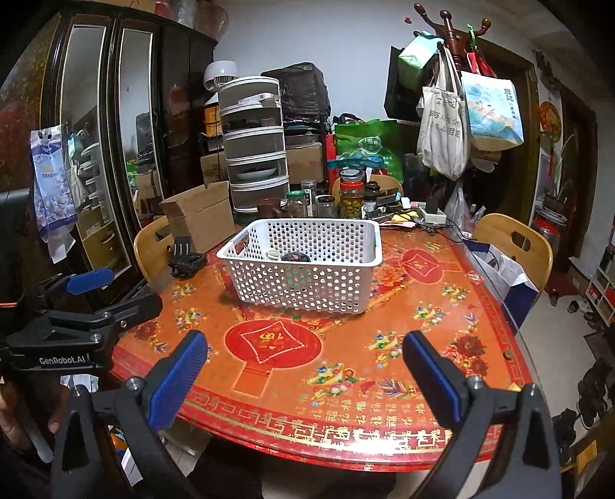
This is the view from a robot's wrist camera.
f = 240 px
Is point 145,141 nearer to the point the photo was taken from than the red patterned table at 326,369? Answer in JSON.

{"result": false}

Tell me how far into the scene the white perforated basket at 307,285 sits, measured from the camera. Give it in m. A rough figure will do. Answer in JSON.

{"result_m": 0.41}

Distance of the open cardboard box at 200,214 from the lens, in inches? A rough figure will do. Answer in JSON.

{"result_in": 27}

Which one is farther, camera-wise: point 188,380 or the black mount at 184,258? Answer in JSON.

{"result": "black mount at 184,258"}

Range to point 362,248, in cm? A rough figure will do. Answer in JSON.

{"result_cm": 56}

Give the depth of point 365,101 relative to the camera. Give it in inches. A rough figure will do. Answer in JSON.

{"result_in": 50}

